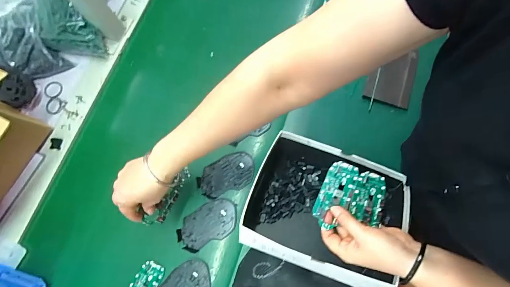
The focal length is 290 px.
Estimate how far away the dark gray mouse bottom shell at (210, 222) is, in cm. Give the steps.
Opposite edges: (178, 242), (234, 203)
Physical size ~ 13.1 cm
Size in pixels = sqrt((234 - 178)**2 + (242 - 203)**2) = 68 px
Depth = focal length * physical size / size in pixels = 290 * 13.1 / 68 = 55.9 cm
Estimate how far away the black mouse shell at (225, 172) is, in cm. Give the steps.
Opposite edges: (197, 185), (254, 164)
Physical size ~ 12.2 cm
Size in pixels = sqrt((254 - 197)**2 + (185 - 164)**2) = 61 px
Depth = focal length * physical size / size in pixels = 290 * 12.2 / 61 = 58.0 cm
